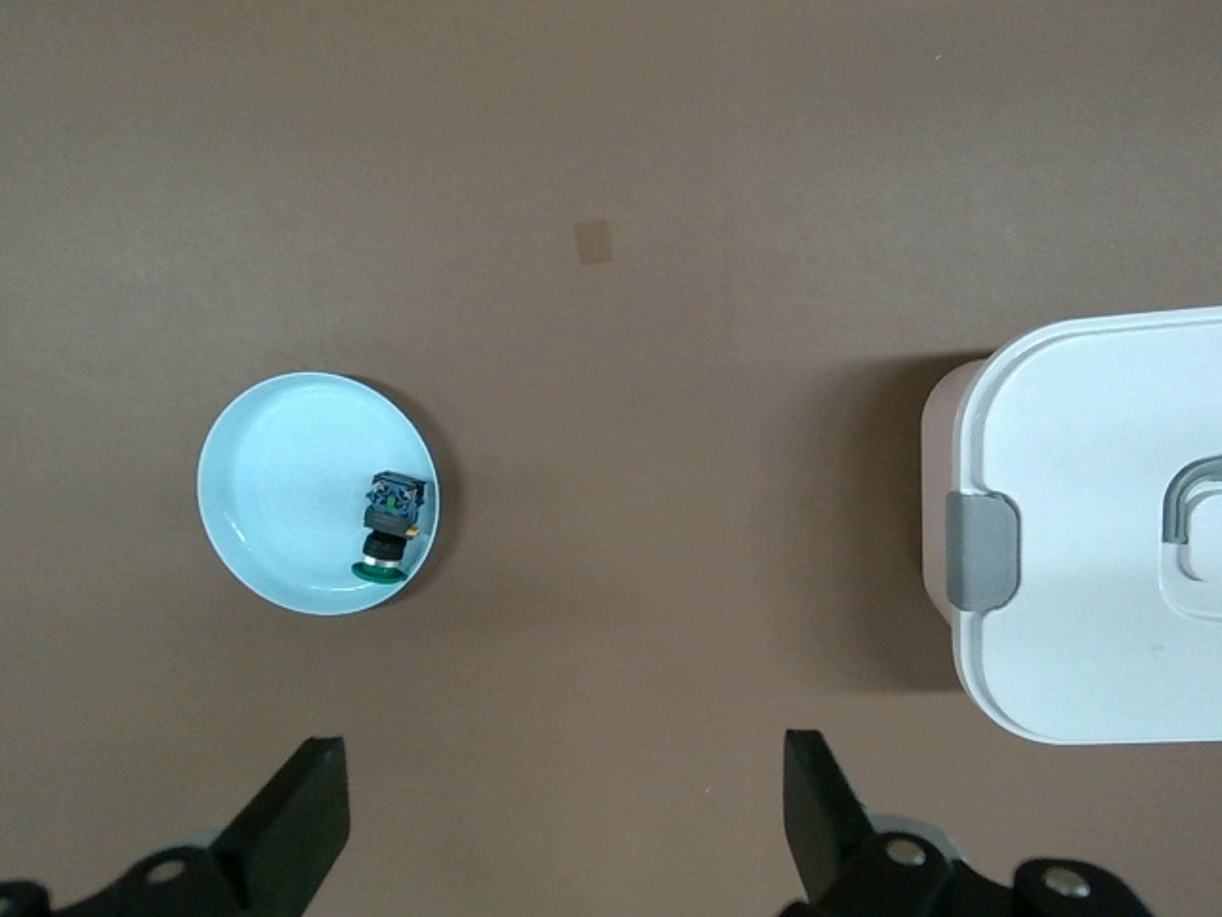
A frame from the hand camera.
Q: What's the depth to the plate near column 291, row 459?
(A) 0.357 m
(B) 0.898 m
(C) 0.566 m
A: C
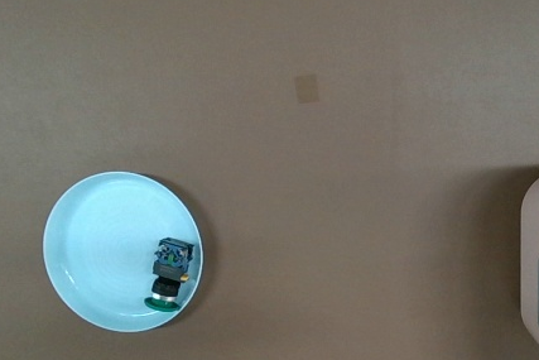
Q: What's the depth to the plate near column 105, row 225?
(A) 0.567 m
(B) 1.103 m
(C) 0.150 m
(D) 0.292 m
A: A
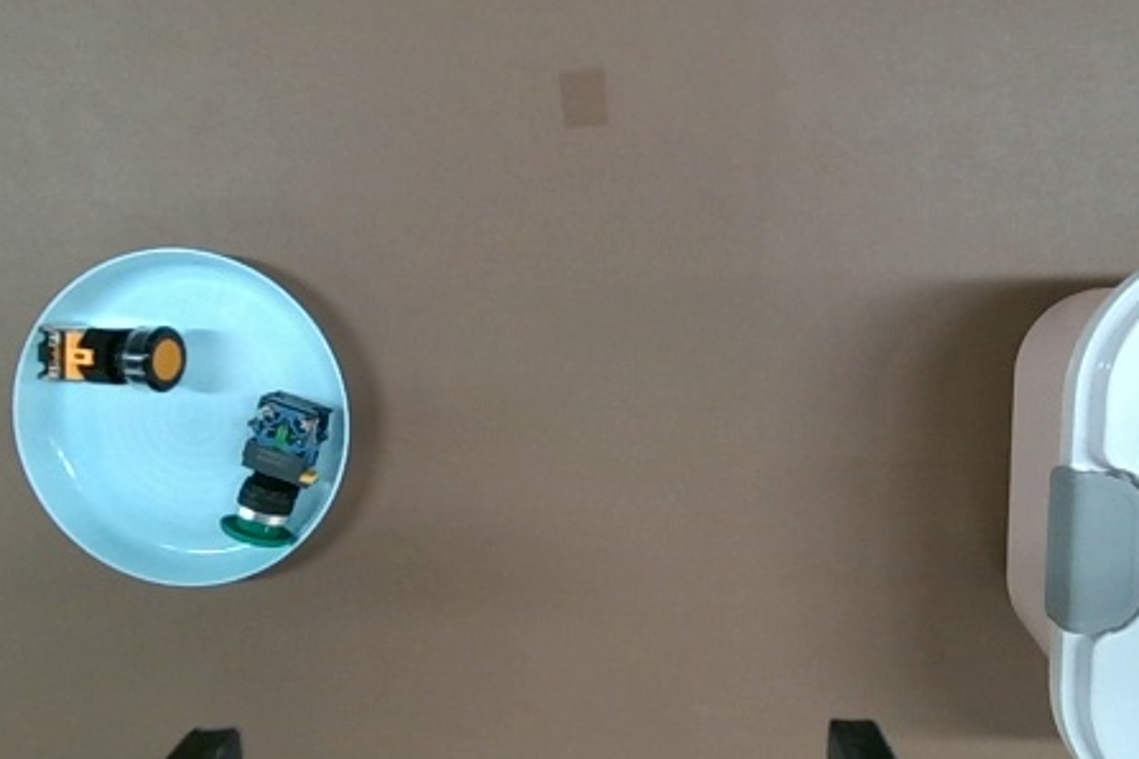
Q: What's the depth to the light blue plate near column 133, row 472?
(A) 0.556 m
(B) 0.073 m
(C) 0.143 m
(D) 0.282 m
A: A
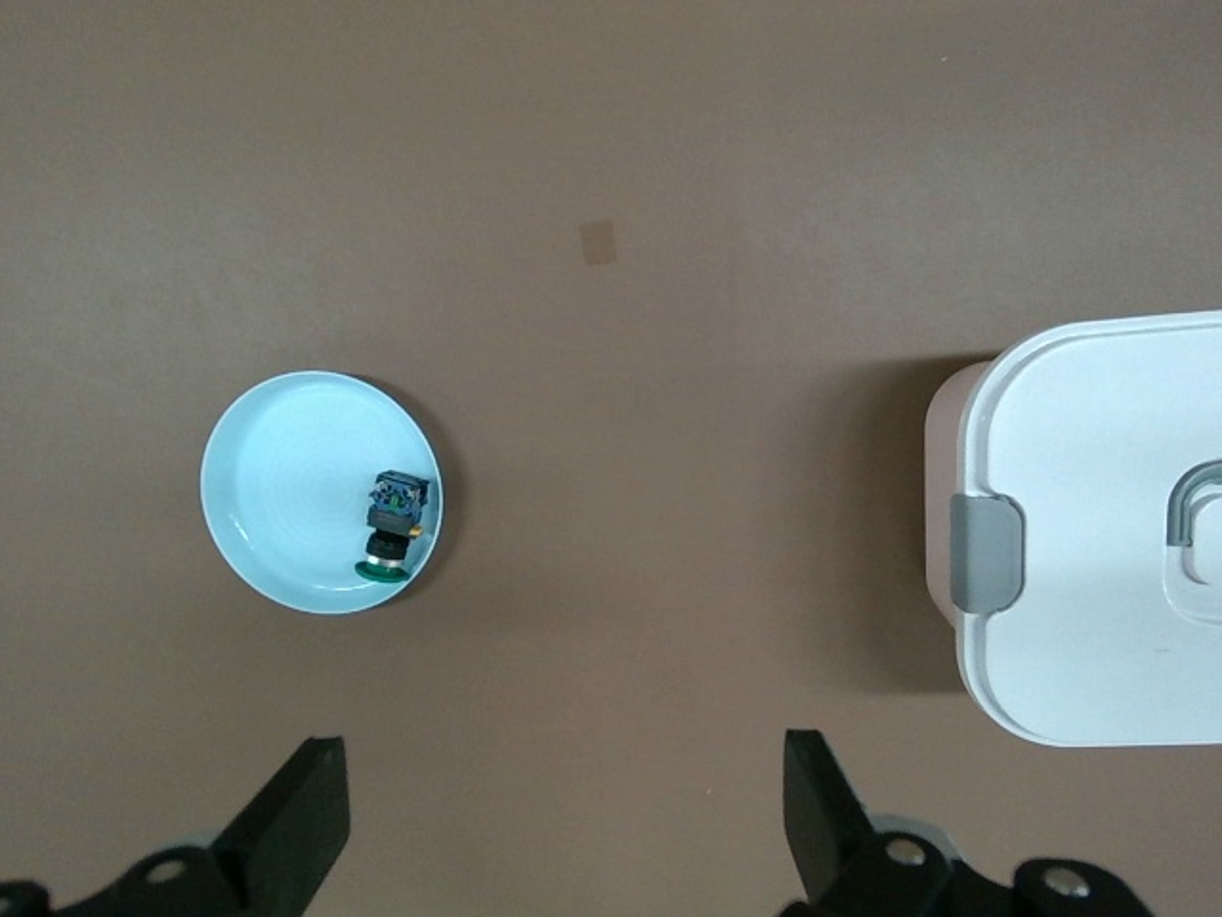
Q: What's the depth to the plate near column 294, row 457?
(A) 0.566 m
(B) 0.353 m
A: A
